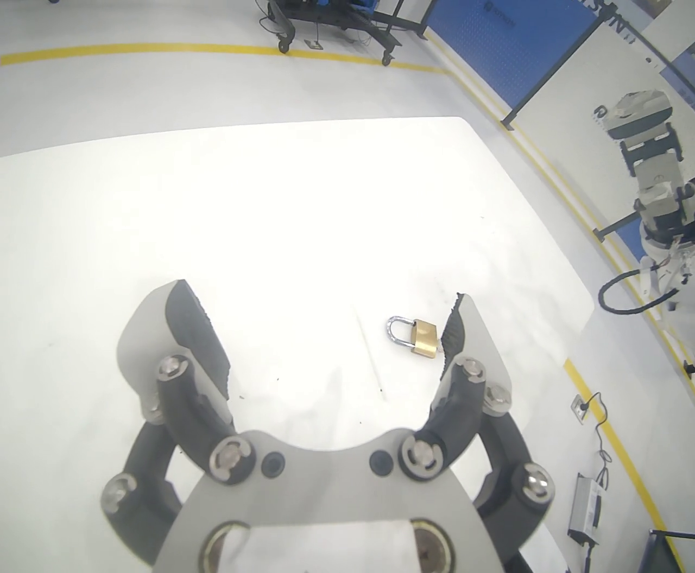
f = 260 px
<question>Which is closer: the spot at pixel (76, 211), the spot at pixel (175, 25)? Answer in JSON.</question>
<answer>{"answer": "spot at pixel (76, 211)"}</answer>
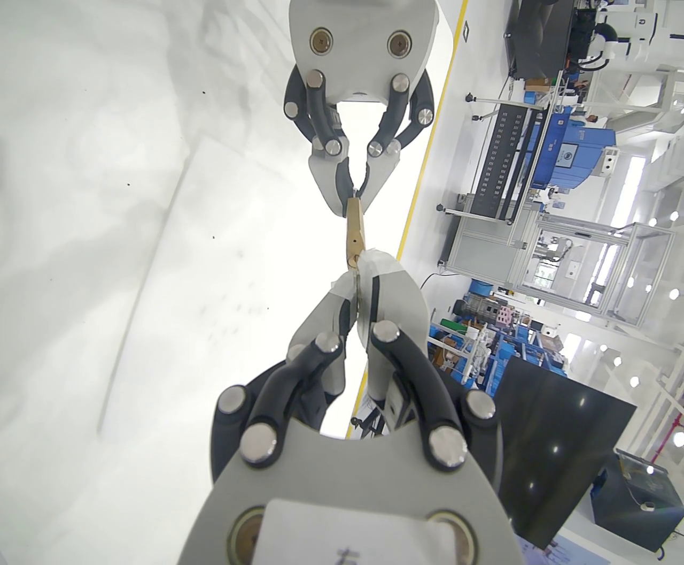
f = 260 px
<question>Which is closer: the spot at pixel (254, 325), the spot at pixel (133, 317)? Answer in JSON.</question>
<answer>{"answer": "spot at pixel (133, 317)"}</answer>
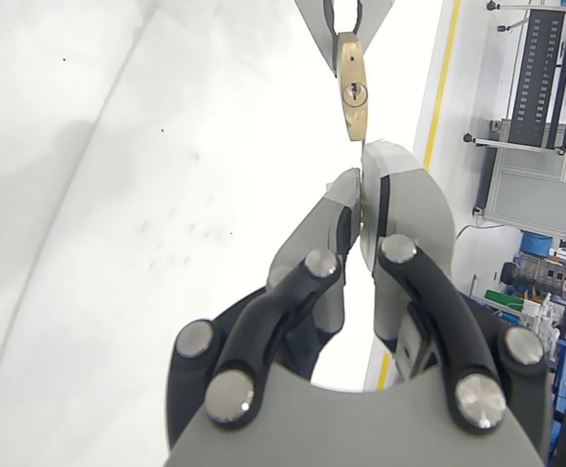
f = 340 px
<question>Which is closer: the spot at pixel (454, 165), the spot at pixel (23, 246)? Answer in JSON.</question>
<answer>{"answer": "spot at pixel (23, 246)"}</answer>
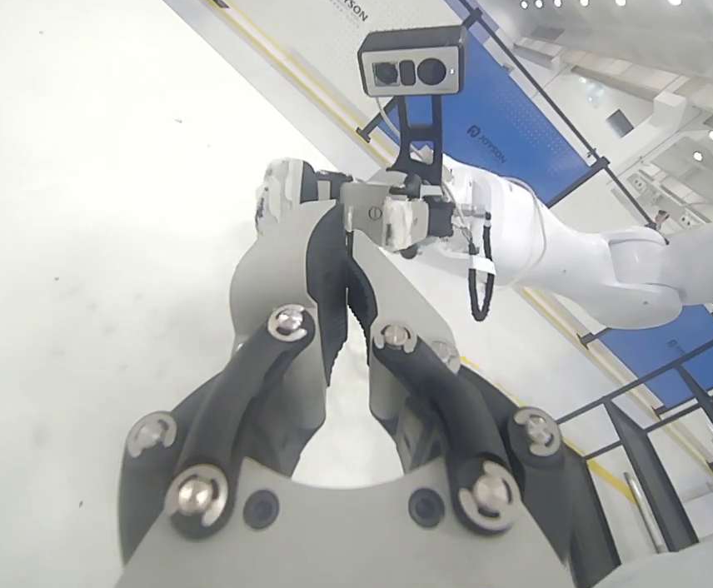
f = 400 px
<question>Which is closer: the spot at pixel (464, 302), the spot at pixel (597, 371)? Answer in JSON.</question>
<answer>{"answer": "spot at pixel (464, 302)"}</answer>
